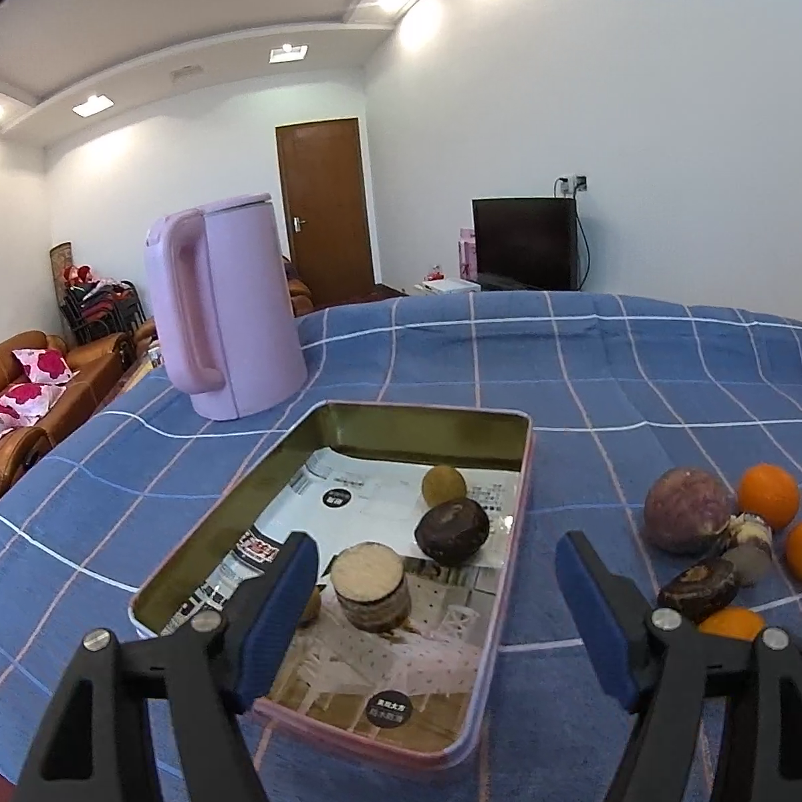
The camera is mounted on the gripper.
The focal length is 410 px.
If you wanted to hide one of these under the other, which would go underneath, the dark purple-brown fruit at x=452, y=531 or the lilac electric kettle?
The dark purple-brown fruit.
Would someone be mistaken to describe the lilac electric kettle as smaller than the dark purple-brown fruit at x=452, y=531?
Yes.
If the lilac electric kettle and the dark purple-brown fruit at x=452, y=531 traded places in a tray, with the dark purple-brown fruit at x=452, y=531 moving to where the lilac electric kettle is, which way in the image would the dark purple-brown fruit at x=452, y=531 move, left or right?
Left.
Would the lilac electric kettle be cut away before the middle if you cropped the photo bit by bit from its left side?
Yes.
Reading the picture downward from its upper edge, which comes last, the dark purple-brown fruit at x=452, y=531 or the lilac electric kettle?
The dark purple-brown fruit.
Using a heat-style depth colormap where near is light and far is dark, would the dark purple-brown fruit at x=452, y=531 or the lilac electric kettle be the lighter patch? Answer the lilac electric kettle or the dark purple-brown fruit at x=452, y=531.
The dark purple-brown fruit.
